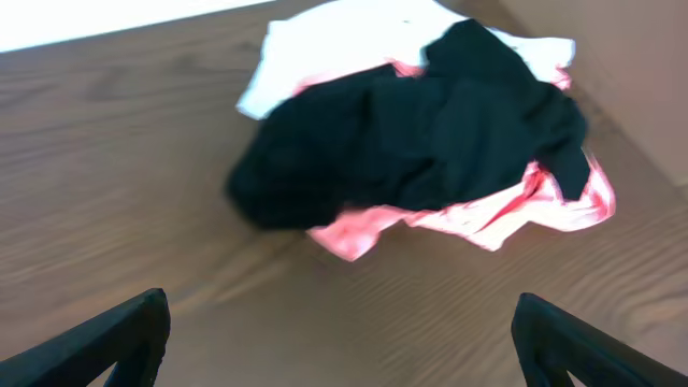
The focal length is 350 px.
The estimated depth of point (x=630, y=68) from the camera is 41 cm.
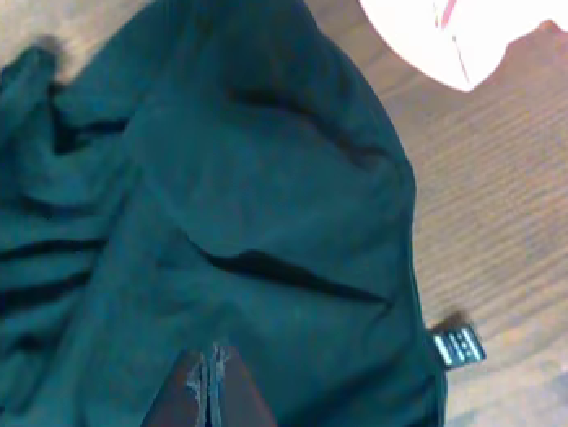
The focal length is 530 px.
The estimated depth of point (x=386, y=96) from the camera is 32 cm.
